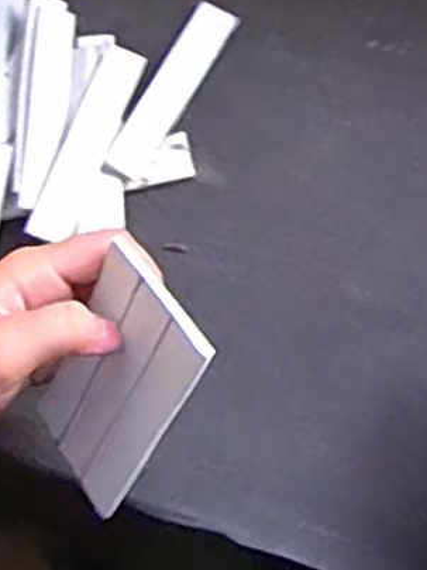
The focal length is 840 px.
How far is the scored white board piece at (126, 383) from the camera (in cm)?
33.1
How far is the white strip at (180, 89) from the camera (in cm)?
44.1
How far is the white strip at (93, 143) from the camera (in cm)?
42.4
